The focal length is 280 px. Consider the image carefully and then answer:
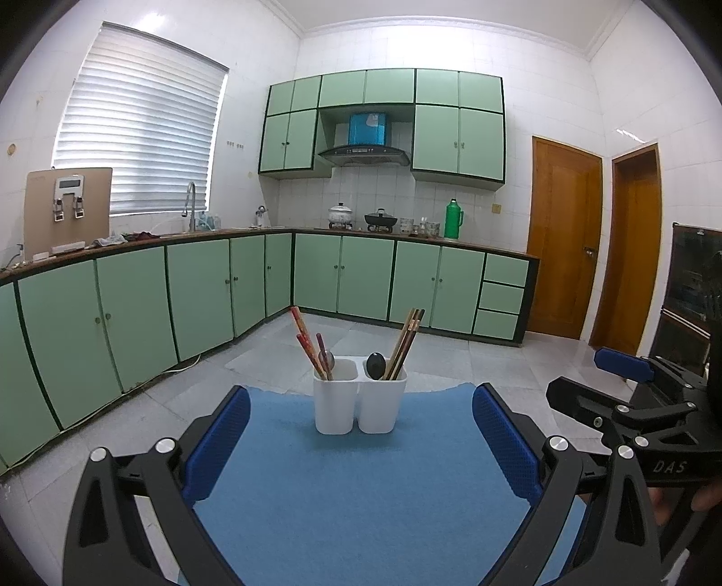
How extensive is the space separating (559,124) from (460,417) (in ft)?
10.383

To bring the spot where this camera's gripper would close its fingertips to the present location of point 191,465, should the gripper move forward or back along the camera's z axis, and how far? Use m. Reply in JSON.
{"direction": "back", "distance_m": 0.069}

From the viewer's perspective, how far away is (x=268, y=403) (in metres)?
0.508

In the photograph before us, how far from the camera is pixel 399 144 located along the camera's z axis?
2.447 m

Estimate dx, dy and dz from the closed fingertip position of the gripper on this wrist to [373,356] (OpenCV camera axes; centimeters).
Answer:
(2.2, 5.2, 34.6)

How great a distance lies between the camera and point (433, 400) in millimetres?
567

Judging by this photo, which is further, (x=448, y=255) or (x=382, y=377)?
(x=448, y=255)

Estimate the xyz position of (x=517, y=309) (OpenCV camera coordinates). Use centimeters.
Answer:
(128.9, 1.9, 202.4)

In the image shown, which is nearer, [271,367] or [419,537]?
[419,537]

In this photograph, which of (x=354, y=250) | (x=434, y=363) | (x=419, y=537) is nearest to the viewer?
(x=419, y=537)

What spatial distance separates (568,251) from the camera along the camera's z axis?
2.229m

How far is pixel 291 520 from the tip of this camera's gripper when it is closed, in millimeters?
293

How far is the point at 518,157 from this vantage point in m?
2.139

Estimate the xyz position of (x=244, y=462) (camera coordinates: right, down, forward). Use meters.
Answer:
(-0.181, 0.242, 0.353)

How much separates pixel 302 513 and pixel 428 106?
262.6cm

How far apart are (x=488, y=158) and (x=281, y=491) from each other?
2.431 metres

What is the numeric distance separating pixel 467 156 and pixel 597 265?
185.0cm

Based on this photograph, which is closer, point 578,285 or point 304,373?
point 304,373

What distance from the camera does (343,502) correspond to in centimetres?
31.0

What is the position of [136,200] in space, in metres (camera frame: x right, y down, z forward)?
(-1.521, -0.722, 1.311)

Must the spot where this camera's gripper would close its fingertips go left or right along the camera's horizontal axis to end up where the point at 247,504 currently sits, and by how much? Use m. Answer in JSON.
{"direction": "left", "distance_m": 0.153}

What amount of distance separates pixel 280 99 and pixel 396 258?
6.843 ft

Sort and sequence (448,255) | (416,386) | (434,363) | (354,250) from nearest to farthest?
(416,386) → (434,363) → (448,255) → (354,250)

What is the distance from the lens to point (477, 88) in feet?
5.508

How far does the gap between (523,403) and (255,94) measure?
3459 millimetres

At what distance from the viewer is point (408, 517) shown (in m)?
0.289

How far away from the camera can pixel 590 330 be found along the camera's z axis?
223.5 cm
